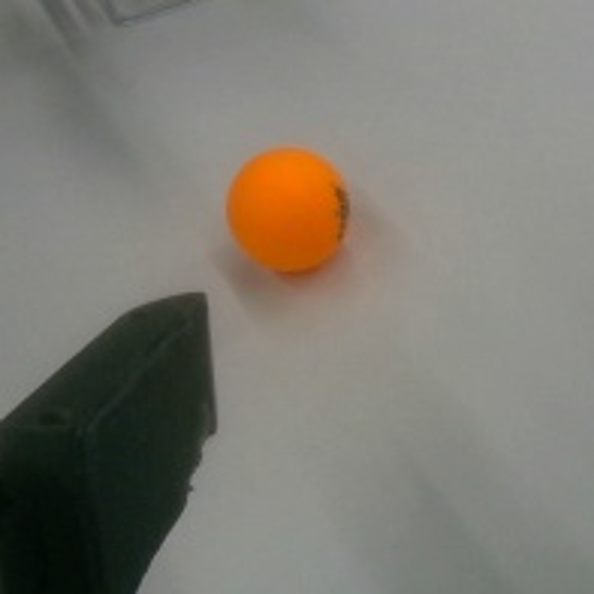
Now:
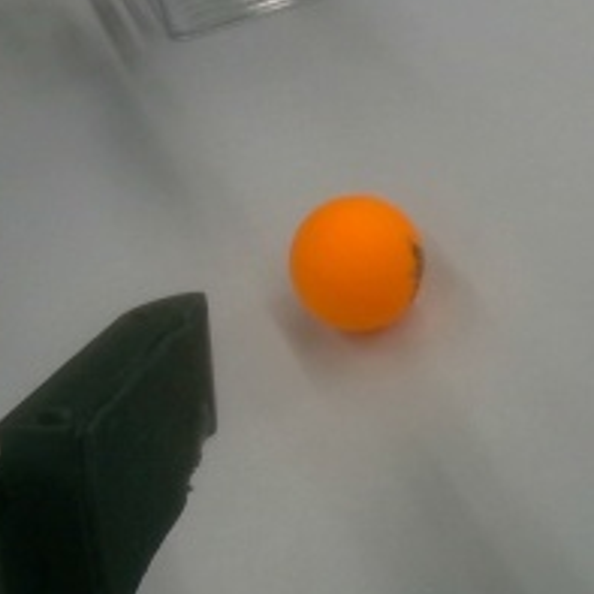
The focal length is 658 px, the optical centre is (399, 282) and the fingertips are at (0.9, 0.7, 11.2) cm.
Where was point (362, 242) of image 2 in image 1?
[291, 188]
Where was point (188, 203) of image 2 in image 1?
[138, 172]
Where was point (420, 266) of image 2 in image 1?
[345, 207]
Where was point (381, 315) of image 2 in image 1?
[313, 254]
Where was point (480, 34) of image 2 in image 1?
[409, 9]
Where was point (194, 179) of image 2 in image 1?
[142, 151]
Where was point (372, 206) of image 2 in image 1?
[299, 155]
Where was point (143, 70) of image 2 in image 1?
[89, 54]
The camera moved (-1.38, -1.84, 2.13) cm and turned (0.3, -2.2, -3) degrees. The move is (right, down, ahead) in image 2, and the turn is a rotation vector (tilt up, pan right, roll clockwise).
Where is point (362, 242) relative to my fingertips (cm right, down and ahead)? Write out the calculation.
In image 1: (291, 188)
Lens distortion: small
With the camera's turn undone = (291, 188) rotated by (-0.3, 2.2, 3) degrees = (322, 187)
Parallax in y = 187 - 242 = -55 px
Pixels from centre = 187 - 282 = -95 px
Depth = (focal length * move down - pixels from centre * move ahead) / parallax = (658 * (-1.84) - (-95) * 2.13) / (-55) = (-1210.72 - (-202.35)) / (-55) = -1008.37 / (-55) = 18.3 cm
Right of the camera = (x - centre x) * depth / focal length = (362 - 399) * 18.3 / 658 = -1.0 cm
Down from the camera = (y - centre y) * depth / focal length = (242 - 282) * 18.3 / 658 = -1.1 cm
From the fingertips = (right, down, depth) - fingertips = (-1.0, -1.1, 18.3) - (0.9, 0.7, 11.2) = (-1.9, -1.8, 7.1) cm
Would closing now pinch that exact spot? no
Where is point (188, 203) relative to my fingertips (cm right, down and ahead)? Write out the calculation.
In image 1: (138, 172)
Lens distortion: small
With the camera's turn undone = (138, 172) rotated by (-0.3, 2.2, 3) degrees = (173, 164)
Parallax in y = 164 - 203 = -39 px
Pixels from centre = 164 - 282 = -118 px
Depth = (focal length * move down - pixels from centre * move ahead) / parallax = (658 * (-1.84) - (-118) * 2.13) / (-39) = (-1210.72 - (-251.34)) / (-39) = -959.38 / (-39) = 24.6 cm
Right of the camera = (x - centre x) * depth / focal length = (188 - 399) * 24.6 / 658 = -7.9 cm
Down from the camera = (y - centre y) * depth / focal length = (203 - 282) * 24.6 / 658 = -3.0 cm
From the fingertips = (right, down, depth) - fingertips = (-7.9, -3.0, 24.6) - (0.9, 0.7, 11.2) = (-8.8, -3.7, 13.4) cm
Would closing now pinch that exact spot? no
